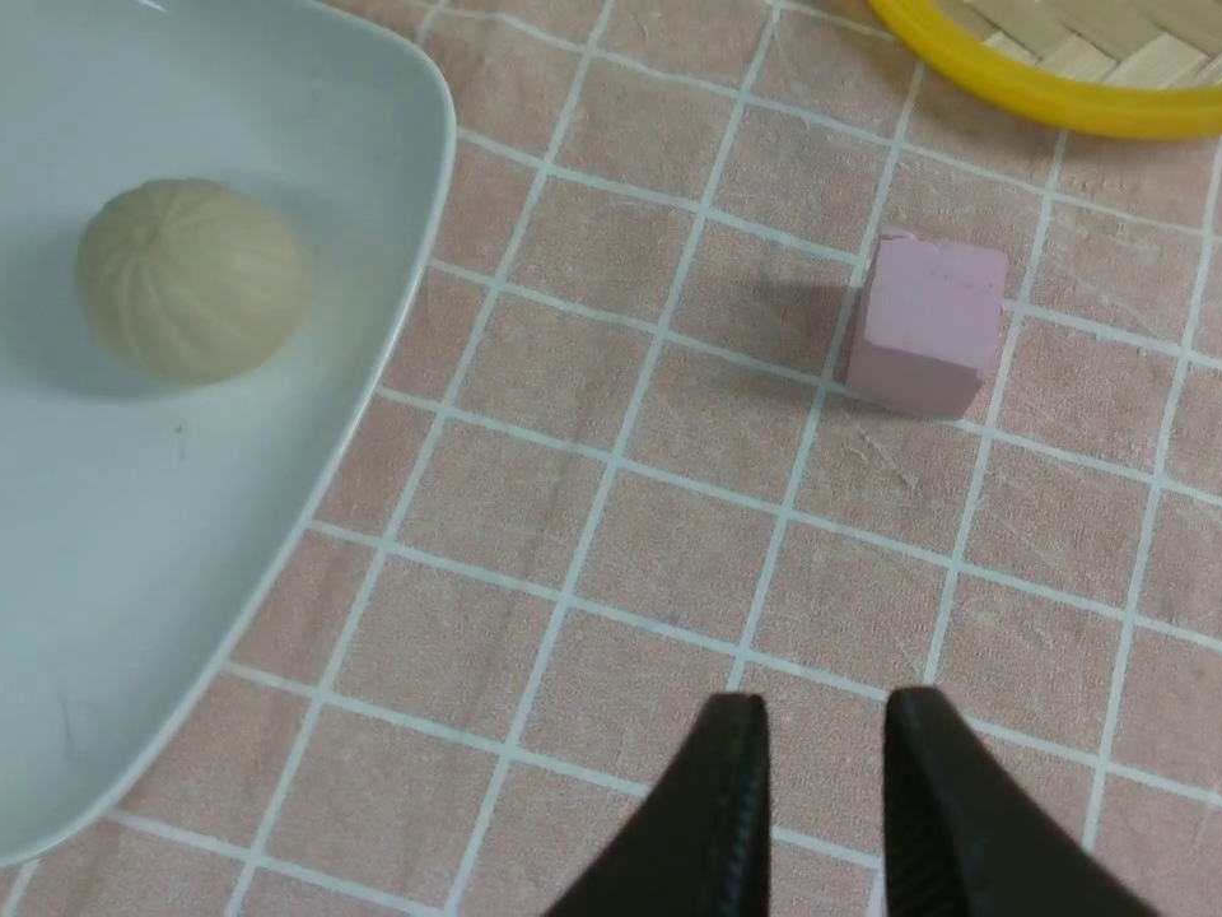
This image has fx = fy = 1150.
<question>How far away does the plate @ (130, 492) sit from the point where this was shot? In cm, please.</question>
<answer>29 centimetres</answer>
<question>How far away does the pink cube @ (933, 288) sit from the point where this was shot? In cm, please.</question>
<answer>30 centimetres</answer>
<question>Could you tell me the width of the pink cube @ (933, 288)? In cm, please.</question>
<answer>4 centimetres</answer>
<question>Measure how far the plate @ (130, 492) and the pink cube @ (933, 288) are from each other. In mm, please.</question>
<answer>210 millimetres</answer>
